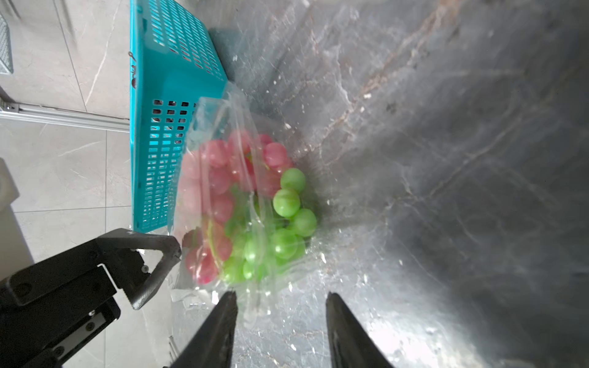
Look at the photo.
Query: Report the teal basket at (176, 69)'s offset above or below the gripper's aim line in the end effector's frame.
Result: In the tool frame, the up-or-down offset from the tool line to the teal basket at (176, 69) is 3.6 in up.
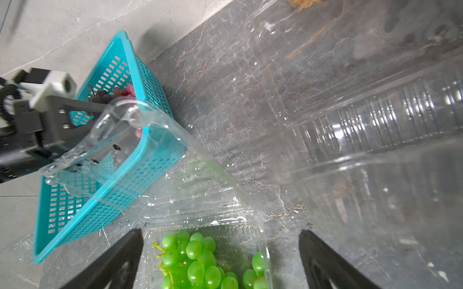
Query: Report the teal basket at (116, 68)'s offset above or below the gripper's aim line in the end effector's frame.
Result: In the tool frame, the up-or-down offset from the tool line to the teal basket at (116, 68) is 2.7 in up.
